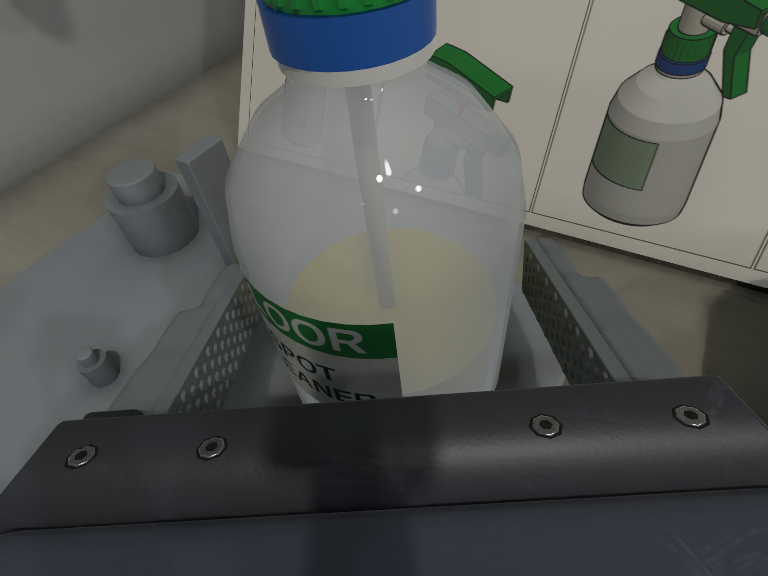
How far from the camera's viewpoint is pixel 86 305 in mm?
237

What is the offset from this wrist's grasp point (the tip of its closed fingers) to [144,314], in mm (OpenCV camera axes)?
(-119, 17, 65)

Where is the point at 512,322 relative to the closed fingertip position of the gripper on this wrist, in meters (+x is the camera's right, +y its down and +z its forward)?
(0.055, 0.019, 0.042)

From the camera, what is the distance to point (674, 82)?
206 mm

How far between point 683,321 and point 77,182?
0.383 metres

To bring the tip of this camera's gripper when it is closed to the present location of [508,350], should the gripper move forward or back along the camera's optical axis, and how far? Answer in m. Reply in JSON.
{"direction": "forward", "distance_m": 0.032}

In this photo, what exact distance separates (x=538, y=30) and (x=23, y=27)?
0.333 metres

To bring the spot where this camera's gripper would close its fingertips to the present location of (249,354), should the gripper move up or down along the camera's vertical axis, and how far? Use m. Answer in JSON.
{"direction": "down", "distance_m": 0.034}

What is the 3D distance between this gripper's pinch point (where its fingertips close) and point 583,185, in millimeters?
129

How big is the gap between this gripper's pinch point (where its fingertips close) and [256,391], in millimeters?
78

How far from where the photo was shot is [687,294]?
0.712 feet

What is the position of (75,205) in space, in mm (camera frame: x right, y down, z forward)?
(-207, -55, 313)

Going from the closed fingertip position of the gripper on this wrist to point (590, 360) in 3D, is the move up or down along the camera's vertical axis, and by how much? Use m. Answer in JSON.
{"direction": "down", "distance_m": 0.021}

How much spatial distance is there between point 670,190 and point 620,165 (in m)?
0.025

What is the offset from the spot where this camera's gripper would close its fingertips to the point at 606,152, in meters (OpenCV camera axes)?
(0.106, -0.061, 0.061)

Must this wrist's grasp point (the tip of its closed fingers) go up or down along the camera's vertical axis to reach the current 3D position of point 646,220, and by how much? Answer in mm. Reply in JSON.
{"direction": "up", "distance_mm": 28}

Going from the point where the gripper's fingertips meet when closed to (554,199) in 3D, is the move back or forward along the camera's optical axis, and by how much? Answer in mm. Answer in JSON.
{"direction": "forward", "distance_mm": 78}

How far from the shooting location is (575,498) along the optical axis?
61mm

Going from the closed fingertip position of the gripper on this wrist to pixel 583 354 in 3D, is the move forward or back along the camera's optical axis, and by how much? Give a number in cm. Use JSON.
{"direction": "back", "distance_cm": 5.4}

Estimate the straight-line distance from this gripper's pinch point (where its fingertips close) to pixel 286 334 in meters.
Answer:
0.053
